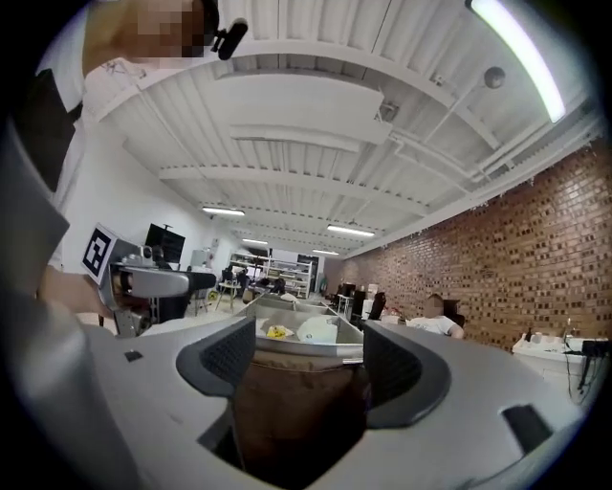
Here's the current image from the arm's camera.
<question>Checking: how far is pixel (265, 176) from my camera right now, in meters?</question>
<answer>2.3 metres.</answer>
<question>Checking: how far is pixel (384, 165) from my camera right now, in meters?</question>
<answer>1.8 metres.</answer>
<question>Checking: how far is pixel (395, 283) from my camera right now, in meters?</question>
<answer>3.2 metres.</answer>
<question>Checking: how far is pixel (266, 156) from my camera right now, in meters?</question>
<answer>2.0 metres.</answer>
